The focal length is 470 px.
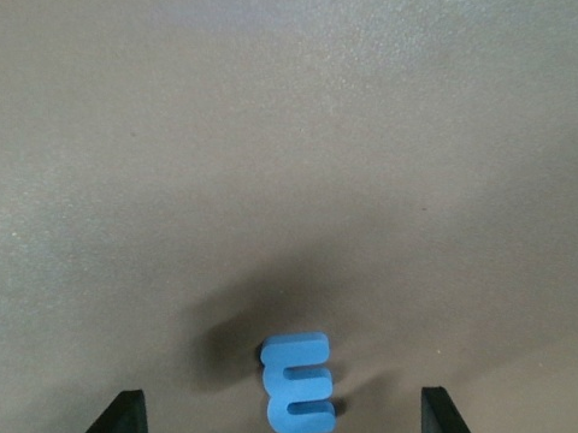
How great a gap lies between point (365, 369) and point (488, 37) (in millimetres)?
123

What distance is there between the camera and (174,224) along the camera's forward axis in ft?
0.531

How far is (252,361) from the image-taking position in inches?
6.68

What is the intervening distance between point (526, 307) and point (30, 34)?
19.2 cm

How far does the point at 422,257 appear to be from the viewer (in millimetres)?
162

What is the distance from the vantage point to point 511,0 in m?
0.147

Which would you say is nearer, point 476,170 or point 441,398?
point 441,398

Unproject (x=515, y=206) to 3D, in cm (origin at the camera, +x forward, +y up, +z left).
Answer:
(15.8, 0.4, -7.9)

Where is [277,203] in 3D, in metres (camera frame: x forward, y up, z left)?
(0.160, 0.004, 0.004)

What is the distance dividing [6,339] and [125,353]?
42 mm

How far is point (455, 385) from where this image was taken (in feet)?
0.557

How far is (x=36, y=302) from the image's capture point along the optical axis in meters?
0.167

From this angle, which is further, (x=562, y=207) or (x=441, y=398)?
(x=562, y=207)

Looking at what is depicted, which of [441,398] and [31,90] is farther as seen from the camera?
[31,90]

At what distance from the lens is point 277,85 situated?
0.503 ft

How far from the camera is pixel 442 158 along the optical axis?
156 mm

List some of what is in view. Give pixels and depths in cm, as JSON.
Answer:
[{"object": "small blue letter", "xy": [298, 385], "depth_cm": 16.2}]

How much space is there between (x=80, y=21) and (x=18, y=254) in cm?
8.1
